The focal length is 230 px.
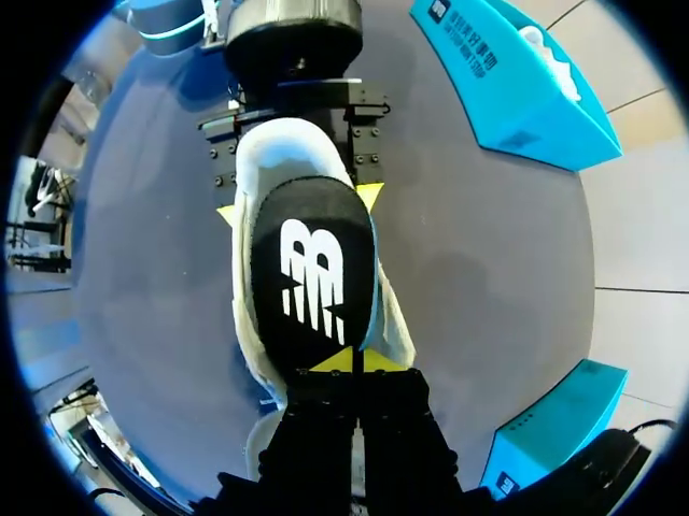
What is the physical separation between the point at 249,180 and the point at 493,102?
0.873 ft

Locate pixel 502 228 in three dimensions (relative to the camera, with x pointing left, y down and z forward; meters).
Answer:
(-0.170, -0.043, 0.229)

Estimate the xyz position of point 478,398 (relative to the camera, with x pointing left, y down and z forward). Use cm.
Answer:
(-15.3, 17.1, 22.3)

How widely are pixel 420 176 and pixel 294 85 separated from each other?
14.9cm

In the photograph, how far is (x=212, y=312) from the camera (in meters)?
0.177

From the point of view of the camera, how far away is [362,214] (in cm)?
10.0

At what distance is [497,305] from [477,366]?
0.247 feet

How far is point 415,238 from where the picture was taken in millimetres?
209

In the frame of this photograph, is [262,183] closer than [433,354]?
Yes

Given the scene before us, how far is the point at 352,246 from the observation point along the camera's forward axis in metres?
0.102

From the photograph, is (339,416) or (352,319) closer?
(339,416)

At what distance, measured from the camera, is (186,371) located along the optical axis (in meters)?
0.168

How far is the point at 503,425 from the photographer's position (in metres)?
0.234

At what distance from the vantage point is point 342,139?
199mm

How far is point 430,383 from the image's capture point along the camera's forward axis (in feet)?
0.693

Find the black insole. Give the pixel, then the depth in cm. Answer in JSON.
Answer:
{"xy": [313, 273], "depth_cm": 10.2}

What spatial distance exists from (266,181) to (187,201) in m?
0.144

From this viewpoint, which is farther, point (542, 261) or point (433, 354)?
point (542, 261)
